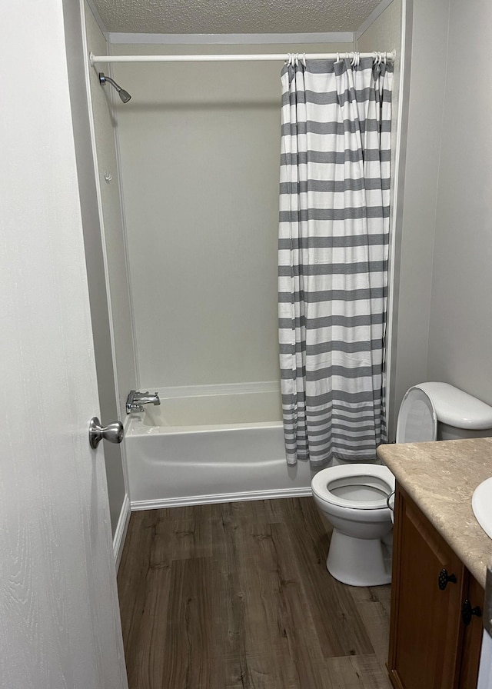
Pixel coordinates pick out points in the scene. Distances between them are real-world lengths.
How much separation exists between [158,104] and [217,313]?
1.32 m

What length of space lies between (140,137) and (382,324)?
72.2 inches

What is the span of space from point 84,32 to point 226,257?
1459 mm

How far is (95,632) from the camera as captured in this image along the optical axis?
1.11 m

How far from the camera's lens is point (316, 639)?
6.04 ft

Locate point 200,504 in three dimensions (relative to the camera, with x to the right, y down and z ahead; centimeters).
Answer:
(-26, 89, 277)

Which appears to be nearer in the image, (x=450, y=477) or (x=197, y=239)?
(x=450, y=477)

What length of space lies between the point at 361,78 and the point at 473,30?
525 millimetres

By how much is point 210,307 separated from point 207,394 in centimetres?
59

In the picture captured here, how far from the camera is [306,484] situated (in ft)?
9.25

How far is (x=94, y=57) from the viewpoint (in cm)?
222

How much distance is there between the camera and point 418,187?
2.28m

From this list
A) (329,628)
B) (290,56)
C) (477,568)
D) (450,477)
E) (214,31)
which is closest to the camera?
(477,568)

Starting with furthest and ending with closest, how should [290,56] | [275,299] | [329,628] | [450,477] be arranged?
[275,299] > [290,56] > [329,628] > [450,477]

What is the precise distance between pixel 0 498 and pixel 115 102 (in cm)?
282

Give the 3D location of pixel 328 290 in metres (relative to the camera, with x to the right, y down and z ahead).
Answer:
(0.41, -0.27, 2.48)

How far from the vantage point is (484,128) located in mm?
1864

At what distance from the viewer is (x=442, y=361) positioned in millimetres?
2271

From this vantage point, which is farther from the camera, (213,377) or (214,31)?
(213,377)

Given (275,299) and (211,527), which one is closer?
(211,527)

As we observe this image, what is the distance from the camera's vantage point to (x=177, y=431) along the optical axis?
2.69 metres

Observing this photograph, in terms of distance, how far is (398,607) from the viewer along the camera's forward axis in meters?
1.52

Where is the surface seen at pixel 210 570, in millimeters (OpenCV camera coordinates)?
(-161, 1018, 2227)
